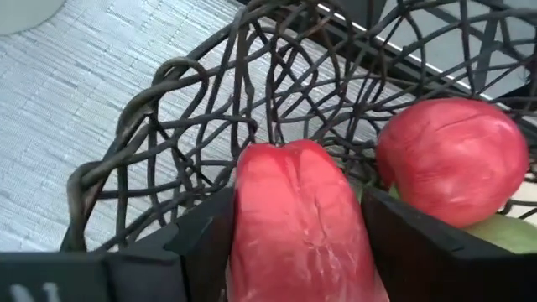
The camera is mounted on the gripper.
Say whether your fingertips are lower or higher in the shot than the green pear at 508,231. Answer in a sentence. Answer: In the shot, the fingertips appear higher than the green pear at 508,231.
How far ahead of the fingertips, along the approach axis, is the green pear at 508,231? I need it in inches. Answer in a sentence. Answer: The approach depth from the fingertips to the green pear at 508,231 is about 1.0 inches.
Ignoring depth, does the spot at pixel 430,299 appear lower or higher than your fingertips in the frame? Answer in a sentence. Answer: In the frame, the spot at pixel 430,299 appears lower than the fingertips.
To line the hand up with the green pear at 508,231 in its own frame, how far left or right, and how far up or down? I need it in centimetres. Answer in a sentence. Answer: It's 11.8 centimetres right and 3.6 centimetres down in the gripper's frame.
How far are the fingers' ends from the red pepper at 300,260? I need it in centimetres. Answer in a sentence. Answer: The gap between the jaw tips and the red pepper at 300,260 is about 3.0 centimetres.
